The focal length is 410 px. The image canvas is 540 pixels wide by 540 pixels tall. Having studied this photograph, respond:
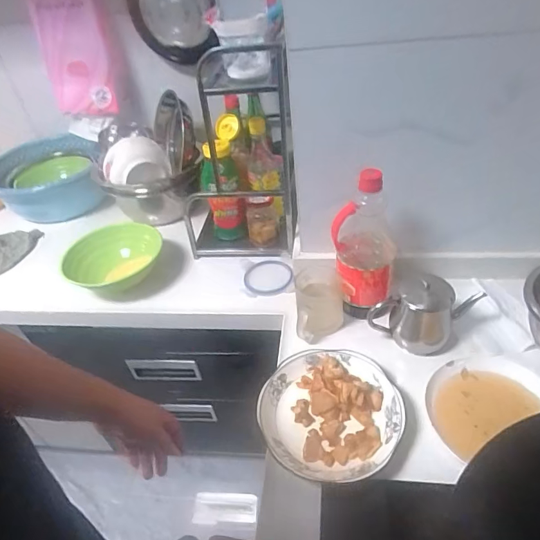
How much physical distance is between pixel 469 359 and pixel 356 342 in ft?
0.572

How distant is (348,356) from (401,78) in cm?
40.9

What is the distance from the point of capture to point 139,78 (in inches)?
47.00

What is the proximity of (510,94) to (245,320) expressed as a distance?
1.846ft

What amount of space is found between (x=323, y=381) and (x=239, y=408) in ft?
1.783

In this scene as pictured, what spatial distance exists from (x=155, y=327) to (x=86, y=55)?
0.683 m

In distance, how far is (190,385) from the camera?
1.033m

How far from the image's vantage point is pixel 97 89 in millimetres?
1023

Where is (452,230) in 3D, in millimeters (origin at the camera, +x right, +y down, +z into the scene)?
(347, -74, 775)

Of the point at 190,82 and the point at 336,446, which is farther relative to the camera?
the point at 190,82

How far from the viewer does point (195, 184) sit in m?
0.943

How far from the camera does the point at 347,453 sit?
0.540m

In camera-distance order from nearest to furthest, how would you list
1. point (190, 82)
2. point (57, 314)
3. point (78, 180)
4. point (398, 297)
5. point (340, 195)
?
point (398, 297) → point (340, 195) → point (57, 314) → point (78, 180) → point (190, 82)

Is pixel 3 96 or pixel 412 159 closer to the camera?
pixel 412 159

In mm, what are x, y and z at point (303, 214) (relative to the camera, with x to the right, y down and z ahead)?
(62, -104, 766)

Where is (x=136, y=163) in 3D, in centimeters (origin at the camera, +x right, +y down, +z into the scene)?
(-29.6, -23.5, 91.9)

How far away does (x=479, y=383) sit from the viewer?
0.597 metres

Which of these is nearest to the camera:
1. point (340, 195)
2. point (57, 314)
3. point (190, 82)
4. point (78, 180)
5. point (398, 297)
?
point (398, 297)

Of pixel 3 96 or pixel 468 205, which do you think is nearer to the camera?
pixel 468 205

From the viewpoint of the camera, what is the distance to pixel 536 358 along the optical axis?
2.103 feet

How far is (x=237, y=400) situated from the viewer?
1.069 meters

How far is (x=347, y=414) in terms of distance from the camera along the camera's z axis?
575 millimetres

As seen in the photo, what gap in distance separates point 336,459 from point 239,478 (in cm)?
89.8
